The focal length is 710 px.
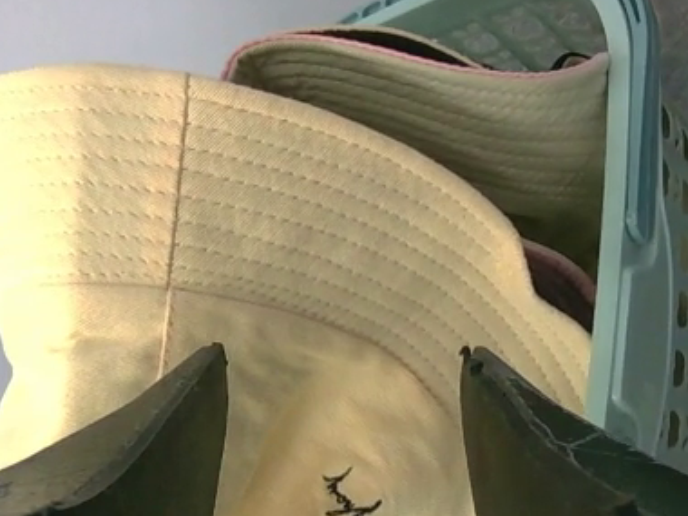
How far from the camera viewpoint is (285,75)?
0.711 ft

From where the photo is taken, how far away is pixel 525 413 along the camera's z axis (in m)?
0.105

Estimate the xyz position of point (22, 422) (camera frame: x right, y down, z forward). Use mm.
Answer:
(-86, 44, 188)

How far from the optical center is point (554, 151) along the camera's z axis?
231 millimetres

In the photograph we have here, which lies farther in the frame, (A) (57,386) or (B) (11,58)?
(B) (11,58)

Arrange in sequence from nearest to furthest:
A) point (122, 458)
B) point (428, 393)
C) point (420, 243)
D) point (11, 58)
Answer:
1. point (122, 458)
2. point (420, 243)
3. point (428, 393)
4. point (11, 58)

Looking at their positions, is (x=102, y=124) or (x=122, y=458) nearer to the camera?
(x=122, y=458)

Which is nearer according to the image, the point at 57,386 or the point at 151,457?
the point at 151,457

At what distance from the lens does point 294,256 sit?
200 mm

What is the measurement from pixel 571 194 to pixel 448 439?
0.096 metres

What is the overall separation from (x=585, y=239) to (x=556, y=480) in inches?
7.64

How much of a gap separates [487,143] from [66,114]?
0.415 ft

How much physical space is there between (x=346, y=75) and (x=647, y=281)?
110mm

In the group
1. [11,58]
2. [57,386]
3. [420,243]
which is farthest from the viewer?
[11,58]

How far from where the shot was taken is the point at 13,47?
0.491 m

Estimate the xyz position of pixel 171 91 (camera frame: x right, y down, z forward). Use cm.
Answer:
(-4.4, -4.3, 18.4)

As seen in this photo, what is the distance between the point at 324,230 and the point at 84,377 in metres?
0.075

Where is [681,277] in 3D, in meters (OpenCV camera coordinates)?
(0.125, 0.007, 0.259)

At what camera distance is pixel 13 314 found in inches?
7.53

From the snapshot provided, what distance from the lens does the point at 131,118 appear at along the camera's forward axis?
7.25 inches

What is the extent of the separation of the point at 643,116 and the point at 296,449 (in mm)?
147

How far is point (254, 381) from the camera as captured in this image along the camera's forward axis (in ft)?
0.665

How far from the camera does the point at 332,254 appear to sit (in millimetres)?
204
